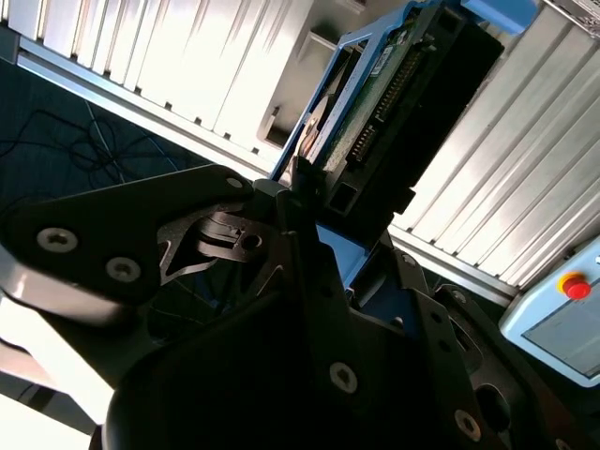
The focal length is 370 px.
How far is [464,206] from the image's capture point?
502 mm

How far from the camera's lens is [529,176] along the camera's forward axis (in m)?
0.48

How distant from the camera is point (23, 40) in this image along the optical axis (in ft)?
1.40

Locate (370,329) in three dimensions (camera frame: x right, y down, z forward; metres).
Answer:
(0.018, 0.026, 0.091)

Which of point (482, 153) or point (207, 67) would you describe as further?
point (482, 153)

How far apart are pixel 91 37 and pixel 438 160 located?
44.2 cm

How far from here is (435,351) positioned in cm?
8.6

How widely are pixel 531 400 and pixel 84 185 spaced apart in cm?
162.6

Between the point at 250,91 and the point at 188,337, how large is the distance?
1.370 ft

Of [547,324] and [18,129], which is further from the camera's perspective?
[18,129]

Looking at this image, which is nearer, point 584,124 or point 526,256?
point 584,124

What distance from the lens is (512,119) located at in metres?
0.44

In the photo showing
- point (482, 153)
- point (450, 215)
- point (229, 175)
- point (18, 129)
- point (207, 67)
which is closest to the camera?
point (229, 175)

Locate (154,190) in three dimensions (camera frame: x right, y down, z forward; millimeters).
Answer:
(-36, -8, 93)

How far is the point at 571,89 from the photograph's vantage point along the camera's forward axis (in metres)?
0.42

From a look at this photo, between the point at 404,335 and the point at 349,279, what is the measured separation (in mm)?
38

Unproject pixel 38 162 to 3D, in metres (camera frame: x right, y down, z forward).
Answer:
(-0.990, -0.231, 1.397)

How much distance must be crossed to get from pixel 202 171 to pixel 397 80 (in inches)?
2.60

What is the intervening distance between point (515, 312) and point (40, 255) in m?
0.62

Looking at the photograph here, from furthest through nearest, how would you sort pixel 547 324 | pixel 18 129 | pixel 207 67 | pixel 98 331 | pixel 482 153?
pixel 18 129 → pixel 547 324 → pixel 482 153 → pixel 207 67 → pixel 98 331

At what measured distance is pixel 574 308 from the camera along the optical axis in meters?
0.53

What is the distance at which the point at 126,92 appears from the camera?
45.0cm

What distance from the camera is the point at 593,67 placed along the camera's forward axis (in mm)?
413
